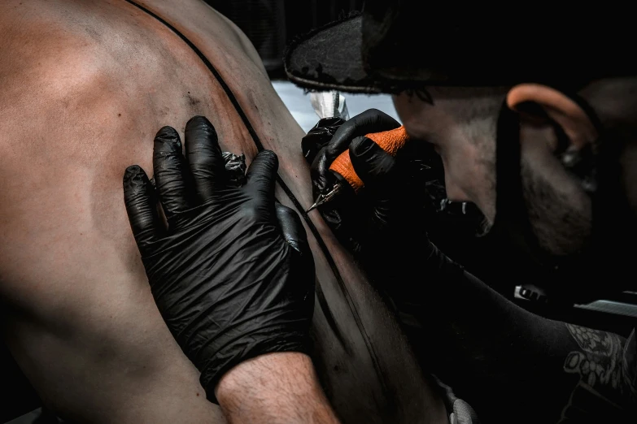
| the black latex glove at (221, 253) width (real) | 12.8 cm |
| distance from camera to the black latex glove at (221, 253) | 52.5 cm |
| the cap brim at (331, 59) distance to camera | 53.2 cm |
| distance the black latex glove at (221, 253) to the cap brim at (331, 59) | 17.9 cm |
